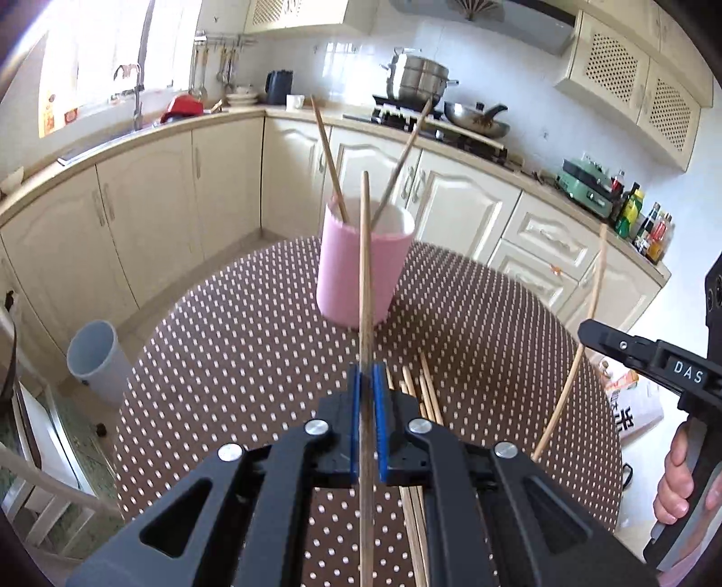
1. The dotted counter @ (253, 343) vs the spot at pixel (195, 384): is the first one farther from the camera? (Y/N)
Y
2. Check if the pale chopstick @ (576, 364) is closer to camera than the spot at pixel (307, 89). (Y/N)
Y
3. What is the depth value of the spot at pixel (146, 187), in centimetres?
71.0 cm
